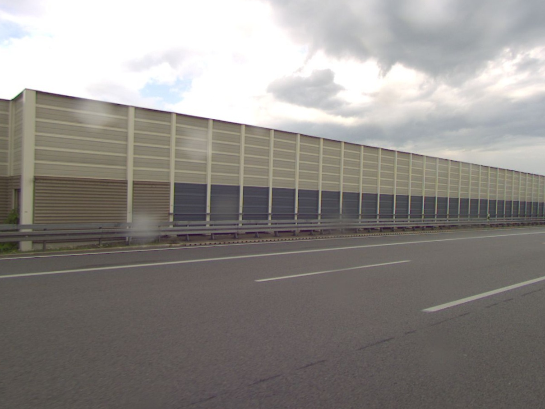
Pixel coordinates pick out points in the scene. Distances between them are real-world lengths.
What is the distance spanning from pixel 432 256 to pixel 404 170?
19421 mm

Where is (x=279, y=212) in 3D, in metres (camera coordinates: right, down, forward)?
(0.36, 0.42, 24.15)

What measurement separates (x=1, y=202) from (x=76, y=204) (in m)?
3.44

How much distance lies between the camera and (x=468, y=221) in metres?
36.7

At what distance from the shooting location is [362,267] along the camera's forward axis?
1148 cm

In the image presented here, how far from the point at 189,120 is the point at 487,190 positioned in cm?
3233

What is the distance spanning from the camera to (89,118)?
17.4 m

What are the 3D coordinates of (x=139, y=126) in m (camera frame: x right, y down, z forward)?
(-5.66, -3.17, 18.73)

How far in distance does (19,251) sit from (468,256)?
47.0 ft

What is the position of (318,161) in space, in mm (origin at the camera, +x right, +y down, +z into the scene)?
(2657, -2395, 26507)

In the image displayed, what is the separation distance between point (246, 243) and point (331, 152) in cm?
1074

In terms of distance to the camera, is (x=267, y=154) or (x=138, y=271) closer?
(x=138, y=271)

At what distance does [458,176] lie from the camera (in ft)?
126

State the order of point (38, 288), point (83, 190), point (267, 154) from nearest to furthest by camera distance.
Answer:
point (38, 288) → point (83, 190) → point (267, 154)

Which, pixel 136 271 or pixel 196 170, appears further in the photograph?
pixel 196 170

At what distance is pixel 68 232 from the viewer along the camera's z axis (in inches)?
603

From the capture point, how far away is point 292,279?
31.6 feet

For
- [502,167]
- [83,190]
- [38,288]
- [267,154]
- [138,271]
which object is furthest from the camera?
[502,167]

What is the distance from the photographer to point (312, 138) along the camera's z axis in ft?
85.7

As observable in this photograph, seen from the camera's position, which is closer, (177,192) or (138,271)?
(138,271)

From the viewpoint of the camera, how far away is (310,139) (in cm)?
2602

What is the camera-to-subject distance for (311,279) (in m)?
9.56

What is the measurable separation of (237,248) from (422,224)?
63.7 ft
